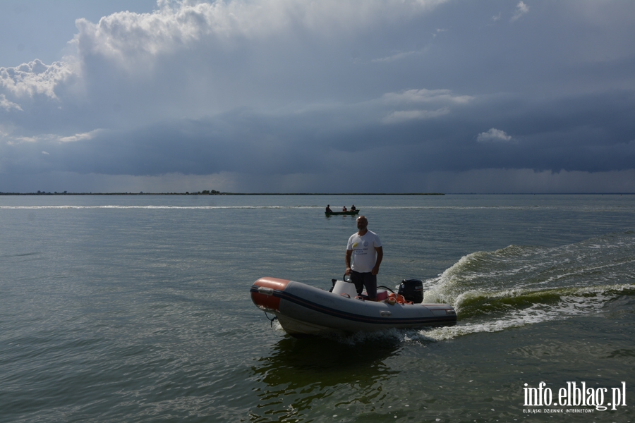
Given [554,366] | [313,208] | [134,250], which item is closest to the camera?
[554,366]

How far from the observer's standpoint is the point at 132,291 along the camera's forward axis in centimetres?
1239

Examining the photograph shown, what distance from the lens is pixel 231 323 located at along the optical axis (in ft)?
30.7

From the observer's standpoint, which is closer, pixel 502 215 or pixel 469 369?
pixel 469 369

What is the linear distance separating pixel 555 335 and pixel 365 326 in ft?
12.5

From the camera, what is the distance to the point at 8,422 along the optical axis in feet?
17.9

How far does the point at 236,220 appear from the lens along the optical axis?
4475cm

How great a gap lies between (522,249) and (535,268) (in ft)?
15.4

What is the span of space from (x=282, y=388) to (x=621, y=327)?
7.23 metres

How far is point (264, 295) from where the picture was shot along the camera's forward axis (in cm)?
762

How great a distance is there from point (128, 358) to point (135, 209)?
73.9 m

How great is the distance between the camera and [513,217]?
152ft

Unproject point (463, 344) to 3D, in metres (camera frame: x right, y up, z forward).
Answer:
(2.87, -2.61, 8.00)

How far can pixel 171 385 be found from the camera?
6410 millimetres

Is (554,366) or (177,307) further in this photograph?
(177,307)

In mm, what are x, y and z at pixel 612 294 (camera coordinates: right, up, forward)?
(7893, -2216, 10898)

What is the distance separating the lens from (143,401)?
5.97m

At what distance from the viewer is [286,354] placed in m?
7.59

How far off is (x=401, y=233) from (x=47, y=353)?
81.0ft

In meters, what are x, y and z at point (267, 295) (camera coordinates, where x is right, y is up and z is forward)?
(-0.94, -1.57, 7.59)

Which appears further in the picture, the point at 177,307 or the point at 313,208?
the point at 313,208

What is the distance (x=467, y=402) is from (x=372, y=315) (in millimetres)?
2748

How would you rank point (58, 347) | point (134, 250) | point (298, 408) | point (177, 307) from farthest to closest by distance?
point (134, 250) → point (177, 307) → point (58, 347) → point (298, 408)
